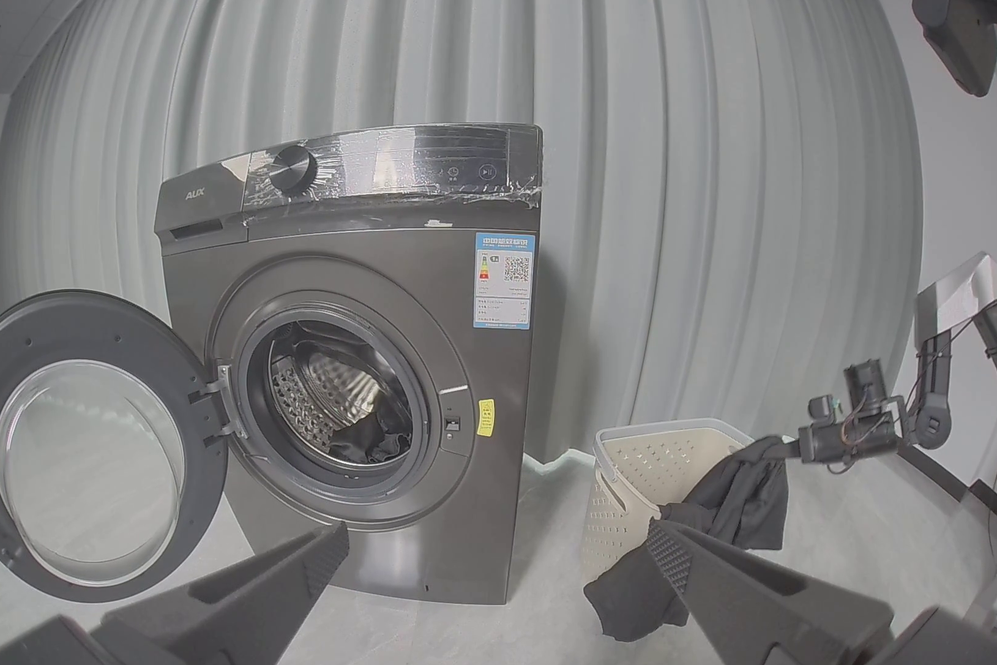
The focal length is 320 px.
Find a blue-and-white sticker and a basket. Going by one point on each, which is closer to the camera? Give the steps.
Blue-and-white sticker: pixel (501, 254), depth: about 35.3 cm
Basket: pixel (648, 466), depth: about 70.4 cm
Depths: 35.3 < 70.4
Answer: blue-and-white sticker
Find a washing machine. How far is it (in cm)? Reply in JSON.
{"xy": [338, 368], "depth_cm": 73.3}
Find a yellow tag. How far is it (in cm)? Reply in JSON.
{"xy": [485, 404], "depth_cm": 41.7}
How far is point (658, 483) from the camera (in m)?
0.731
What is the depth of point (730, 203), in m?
0.815
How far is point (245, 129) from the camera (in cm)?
68.9
